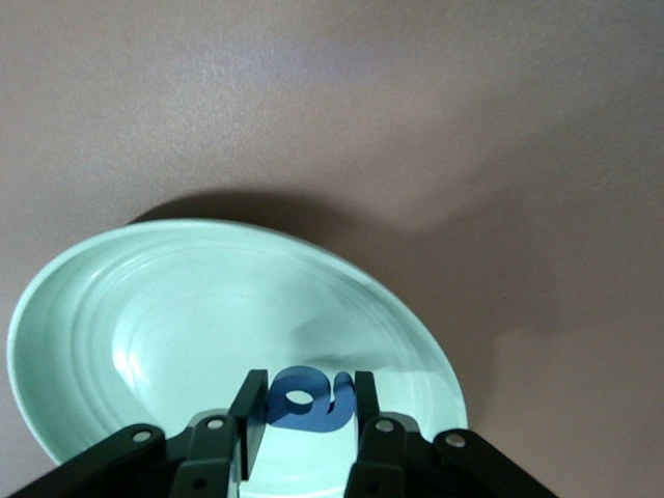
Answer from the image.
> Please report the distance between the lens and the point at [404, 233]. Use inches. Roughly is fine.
approximately 6 inches
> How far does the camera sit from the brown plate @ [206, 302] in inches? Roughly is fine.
no brown plate visible
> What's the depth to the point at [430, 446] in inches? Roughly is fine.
approximately 4 inches
